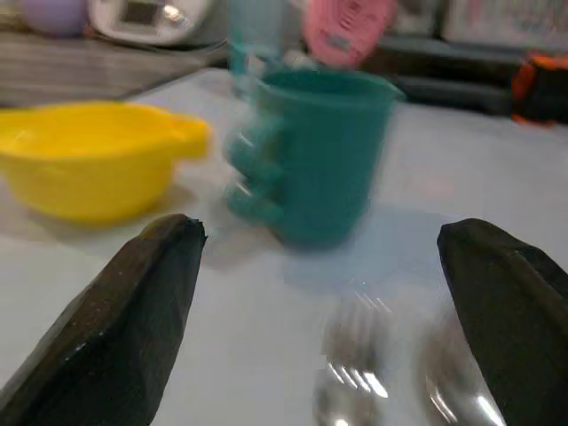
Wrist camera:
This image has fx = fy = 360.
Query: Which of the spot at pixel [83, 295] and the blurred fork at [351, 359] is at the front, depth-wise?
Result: spot at pixel [83, 295]
